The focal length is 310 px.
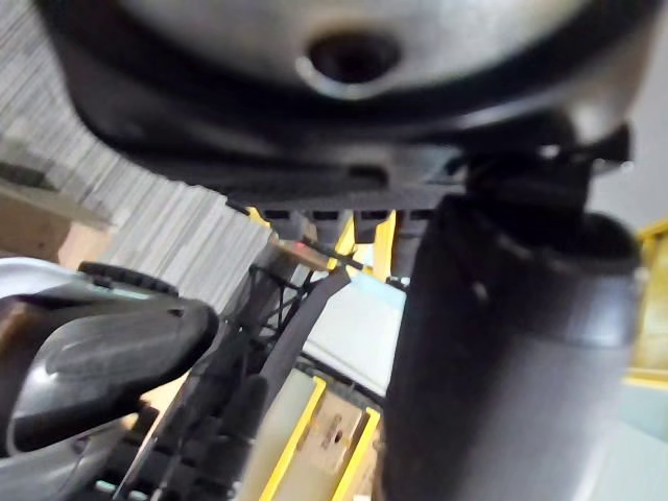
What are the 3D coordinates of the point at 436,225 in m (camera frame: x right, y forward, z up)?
(0.016, 0.057, 0.008)

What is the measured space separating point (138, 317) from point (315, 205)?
0.408m

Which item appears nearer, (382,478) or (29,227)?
(382,478)

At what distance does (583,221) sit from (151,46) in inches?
2.69

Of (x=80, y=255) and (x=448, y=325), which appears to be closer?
(x=448, y=325)

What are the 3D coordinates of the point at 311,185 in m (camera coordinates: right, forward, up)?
(-0.008, 0.065, 0.017)

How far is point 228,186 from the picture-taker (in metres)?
0.064

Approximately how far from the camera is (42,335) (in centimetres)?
28.2

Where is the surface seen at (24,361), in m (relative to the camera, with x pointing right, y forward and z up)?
(-0.295, 0.276, -0.086)

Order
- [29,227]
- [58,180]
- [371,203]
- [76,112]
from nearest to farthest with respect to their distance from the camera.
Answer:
[76,112] → [371,203] → [29,227] → [58,180]

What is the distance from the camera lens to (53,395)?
0.318 metres

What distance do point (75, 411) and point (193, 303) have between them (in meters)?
0.188

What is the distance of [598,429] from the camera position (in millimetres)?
47

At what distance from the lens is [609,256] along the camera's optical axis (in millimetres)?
43

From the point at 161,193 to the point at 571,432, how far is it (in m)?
1.253

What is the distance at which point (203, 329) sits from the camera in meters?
0.531

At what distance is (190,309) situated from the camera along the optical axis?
481mm

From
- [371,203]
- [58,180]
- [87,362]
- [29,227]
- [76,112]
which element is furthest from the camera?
[58,180]

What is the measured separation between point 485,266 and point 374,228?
7.2cm

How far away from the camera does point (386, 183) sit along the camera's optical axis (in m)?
0.061

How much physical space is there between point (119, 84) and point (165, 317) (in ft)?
1.503

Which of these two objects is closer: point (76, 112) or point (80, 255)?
point (76, 112)

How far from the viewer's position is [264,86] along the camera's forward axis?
48 millimetres
